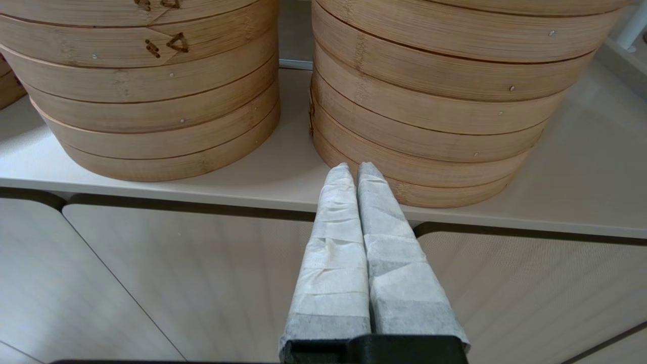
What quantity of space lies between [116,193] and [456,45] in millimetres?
352

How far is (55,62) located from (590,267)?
0.561m

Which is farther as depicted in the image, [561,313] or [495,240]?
[561,313]

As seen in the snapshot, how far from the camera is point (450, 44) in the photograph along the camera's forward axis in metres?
0.211

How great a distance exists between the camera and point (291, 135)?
401 millimetres

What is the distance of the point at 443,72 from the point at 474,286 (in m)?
0.302

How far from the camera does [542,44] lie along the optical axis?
0.207m

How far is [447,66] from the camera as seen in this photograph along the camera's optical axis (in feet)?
0.724

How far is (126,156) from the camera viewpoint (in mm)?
323

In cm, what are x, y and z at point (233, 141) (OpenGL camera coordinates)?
(-10.0, 4.5, -35.5)

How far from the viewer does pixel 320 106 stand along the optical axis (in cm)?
32.9

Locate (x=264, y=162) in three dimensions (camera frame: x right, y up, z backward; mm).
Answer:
(-69, 24, -369)

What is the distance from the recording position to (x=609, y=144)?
39.8cm

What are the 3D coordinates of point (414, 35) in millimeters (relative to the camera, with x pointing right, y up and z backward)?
(59, 98, -215)

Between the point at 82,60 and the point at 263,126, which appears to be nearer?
the point at 82,60

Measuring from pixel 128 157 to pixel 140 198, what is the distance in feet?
0.186

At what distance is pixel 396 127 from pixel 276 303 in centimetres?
35.6

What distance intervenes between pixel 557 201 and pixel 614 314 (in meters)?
0.278

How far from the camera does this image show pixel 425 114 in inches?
9.74

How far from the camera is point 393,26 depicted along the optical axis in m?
0.218

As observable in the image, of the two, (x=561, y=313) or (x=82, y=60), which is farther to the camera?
(x=561, y=313)
